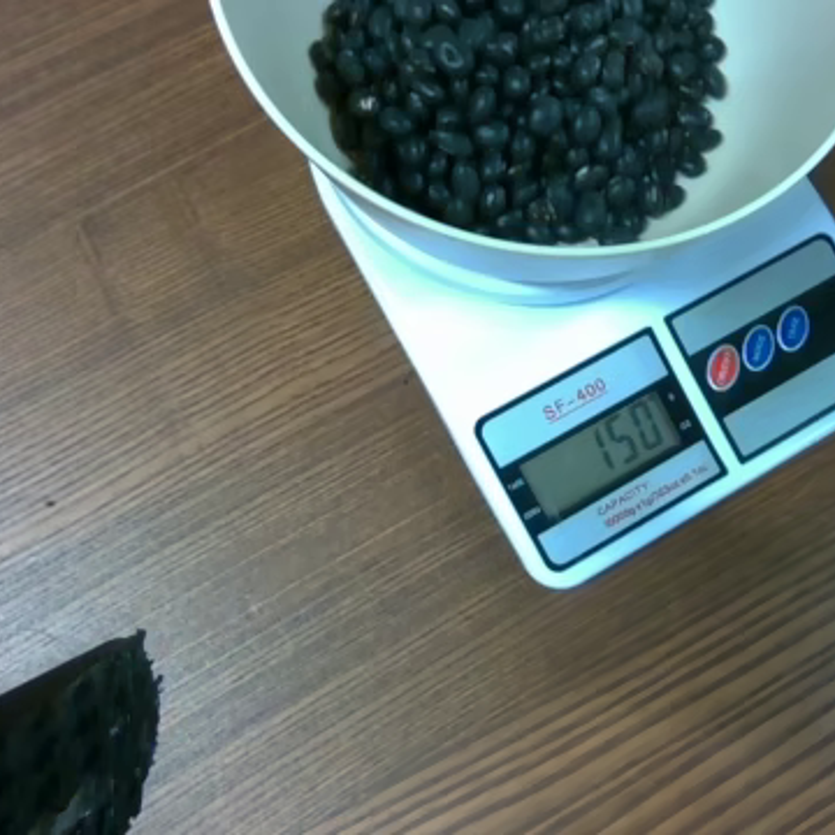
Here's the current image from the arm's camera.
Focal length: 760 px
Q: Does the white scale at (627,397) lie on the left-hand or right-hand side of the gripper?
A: right
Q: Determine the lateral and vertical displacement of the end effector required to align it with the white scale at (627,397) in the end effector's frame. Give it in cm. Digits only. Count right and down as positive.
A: [3, 3]
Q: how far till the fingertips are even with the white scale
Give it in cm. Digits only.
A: 15
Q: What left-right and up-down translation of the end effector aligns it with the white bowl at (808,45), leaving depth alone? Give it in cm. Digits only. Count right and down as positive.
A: [8, -7]
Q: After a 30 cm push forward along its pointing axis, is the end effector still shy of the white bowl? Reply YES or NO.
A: NO.
